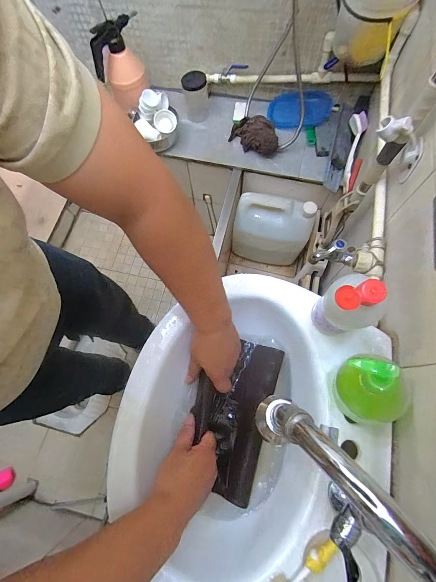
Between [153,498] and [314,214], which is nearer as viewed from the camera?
[153,498]

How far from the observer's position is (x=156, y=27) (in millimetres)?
803

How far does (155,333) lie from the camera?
46.6 centimetres

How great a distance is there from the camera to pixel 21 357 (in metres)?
0.328

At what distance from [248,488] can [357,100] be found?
1065 millimetres

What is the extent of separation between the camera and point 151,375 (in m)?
0.446

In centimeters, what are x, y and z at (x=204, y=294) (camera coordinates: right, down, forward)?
(-1.8, 0.4, 36.9)

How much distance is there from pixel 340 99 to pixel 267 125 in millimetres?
255

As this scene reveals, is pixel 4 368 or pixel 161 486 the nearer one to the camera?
pixel 4 368

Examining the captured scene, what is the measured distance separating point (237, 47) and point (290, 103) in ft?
0.753

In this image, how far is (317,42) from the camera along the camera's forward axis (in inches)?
28.65

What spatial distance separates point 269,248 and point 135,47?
0.791 m

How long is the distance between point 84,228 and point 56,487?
1.140 metres

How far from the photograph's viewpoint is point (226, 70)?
2.812ft

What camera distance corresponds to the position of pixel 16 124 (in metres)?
0.184

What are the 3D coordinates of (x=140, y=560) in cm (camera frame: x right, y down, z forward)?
(-8.4, 29.2, 29.9)

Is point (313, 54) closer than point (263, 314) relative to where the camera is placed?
No

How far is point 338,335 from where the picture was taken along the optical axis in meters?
0.445

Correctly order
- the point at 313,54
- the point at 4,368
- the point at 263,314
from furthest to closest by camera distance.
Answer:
1. the point at 313,54
2. the point at 263,314
3. the point at 4,368

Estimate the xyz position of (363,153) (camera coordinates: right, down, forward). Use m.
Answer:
(0.406, -0.384, 0.754)

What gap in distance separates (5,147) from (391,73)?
863 mm

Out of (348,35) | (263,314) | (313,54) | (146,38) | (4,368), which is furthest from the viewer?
(146,38)

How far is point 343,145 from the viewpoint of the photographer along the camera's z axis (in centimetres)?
82.7
